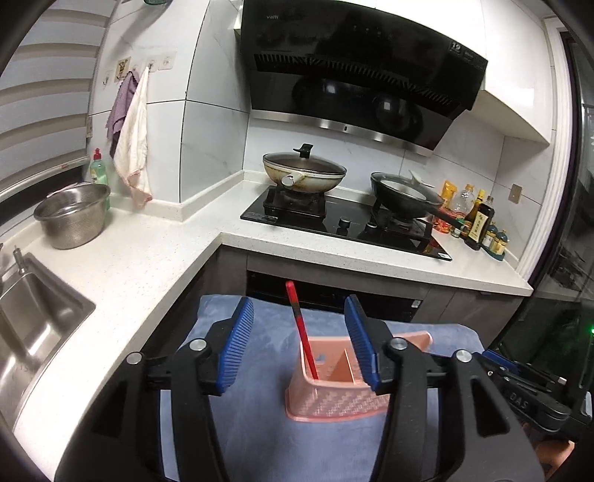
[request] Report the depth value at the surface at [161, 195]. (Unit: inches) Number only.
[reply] 23.5
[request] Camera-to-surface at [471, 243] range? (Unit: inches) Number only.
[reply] 34.5
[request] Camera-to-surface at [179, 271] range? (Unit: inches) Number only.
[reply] 17.0
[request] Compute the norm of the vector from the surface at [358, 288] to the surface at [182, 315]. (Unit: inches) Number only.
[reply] 19.6
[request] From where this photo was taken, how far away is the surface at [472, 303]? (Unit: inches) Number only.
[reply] 26.2
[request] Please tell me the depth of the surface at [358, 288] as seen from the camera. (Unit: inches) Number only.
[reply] 26.4
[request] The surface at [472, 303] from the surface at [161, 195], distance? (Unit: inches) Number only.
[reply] 45.3
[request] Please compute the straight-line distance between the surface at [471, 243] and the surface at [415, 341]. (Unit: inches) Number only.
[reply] 36.1
